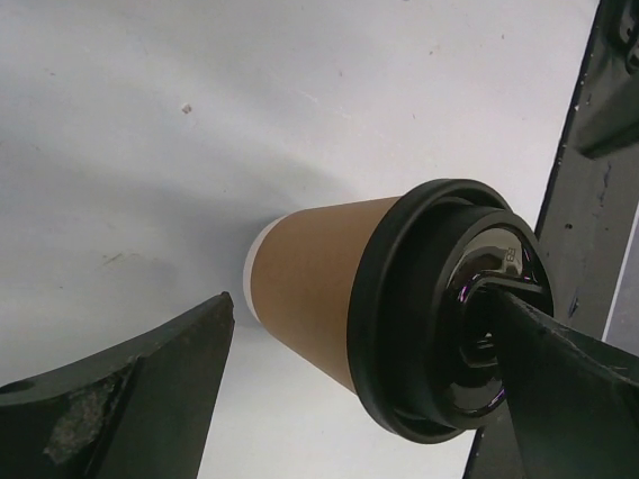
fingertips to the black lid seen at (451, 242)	42 mm
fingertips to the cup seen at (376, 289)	29 mm
